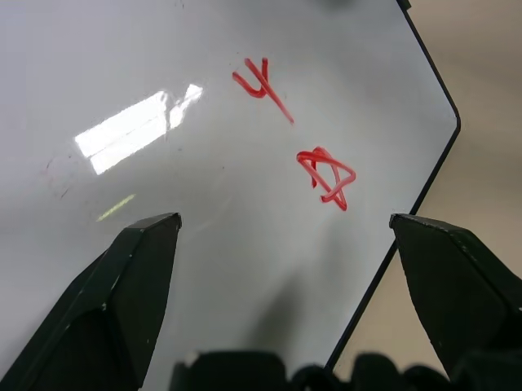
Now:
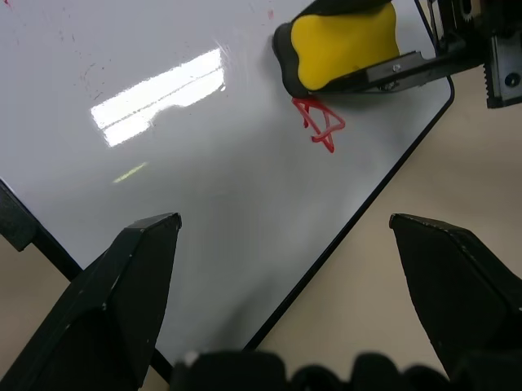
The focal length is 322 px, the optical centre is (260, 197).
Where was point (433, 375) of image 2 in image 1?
on the gripper
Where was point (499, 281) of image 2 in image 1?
on the gripper
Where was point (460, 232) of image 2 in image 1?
on the gripper
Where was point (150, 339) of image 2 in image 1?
on the gripper
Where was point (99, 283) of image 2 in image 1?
on the gripper
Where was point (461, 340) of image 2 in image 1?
on the gripper
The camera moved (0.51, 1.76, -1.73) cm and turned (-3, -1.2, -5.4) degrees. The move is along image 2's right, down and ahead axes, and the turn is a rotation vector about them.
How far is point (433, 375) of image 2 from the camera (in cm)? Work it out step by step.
Same point in image 1: it moves with the camera, so can't triangulate
Estimated depth ≈ 5.7 cm
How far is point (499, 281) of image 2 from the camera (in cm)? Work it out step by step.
Same point in image 1: it moves with the camera, so can't triangulate
Estimated depth ≈ 6.3 cm
